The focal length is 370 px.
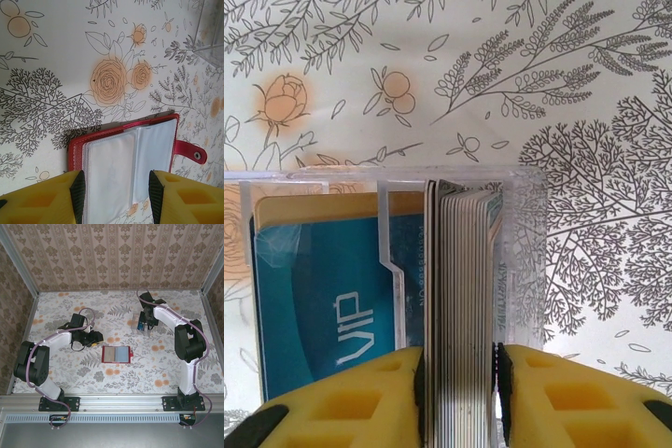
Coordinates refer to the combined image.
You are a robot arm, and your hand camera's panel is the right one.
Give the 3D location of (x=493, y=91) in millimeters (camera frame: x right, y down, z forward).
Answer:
(17, -50, 137)

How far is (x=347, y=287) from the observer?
0.098 m

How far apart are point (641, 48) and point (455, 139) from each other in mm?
76

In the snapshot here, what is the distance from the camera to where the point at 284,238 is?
90mm

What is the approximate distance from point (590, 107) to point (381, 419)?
125 mm

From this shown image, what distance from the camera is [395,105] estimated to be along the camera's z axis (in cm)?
14.0

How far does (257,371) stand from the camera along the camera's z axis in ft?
0.524

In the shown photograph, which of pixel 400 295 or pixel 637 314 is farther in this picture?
pixel 637 314

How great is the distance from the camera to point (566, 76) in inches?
5.29

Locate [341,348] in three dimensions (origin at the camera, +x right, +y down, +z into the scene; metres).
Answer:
(-0.028, 0.033, 0.098)

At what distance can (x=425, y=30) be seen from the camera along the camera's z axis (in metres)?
0.136

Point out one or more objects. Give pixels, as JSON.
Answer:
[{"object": "clear box", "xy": [531, 242]}]

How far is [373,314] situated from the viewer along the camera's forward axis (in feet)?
0.335

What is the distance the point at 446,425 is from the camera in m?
0.088

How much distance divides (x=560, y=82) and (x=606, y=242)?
0.064 metres

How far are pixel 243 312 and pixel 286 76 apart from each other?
99 mm

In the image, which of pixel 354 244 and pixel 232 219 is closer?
pixel 354 244

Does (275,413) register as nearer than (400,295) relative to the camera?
Yes
